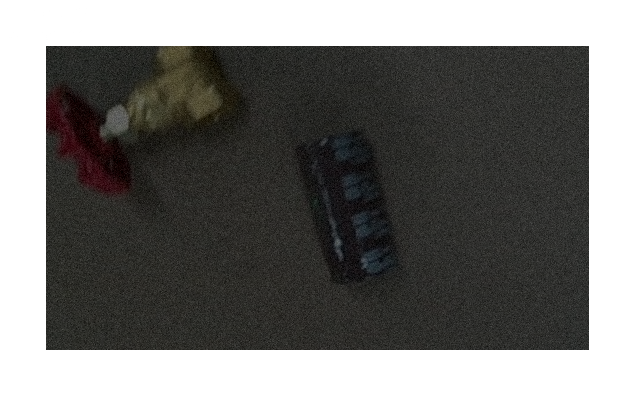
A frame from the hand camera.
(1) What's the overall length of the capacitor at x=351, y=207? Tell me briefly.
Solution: At its longest, the capacitor at x=351, y=207 measures roughly 2.4 inches.
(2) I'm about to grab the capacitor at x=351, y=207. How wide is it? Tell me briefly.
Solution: To fit around the capacitor at x=351, y=207, the fingers should spread 1.2 inches.
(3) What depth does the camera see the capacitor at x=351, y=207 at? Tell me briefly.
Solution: Measured from the camera, the capacitor at x=351, y=207 is 11.0 inches away.
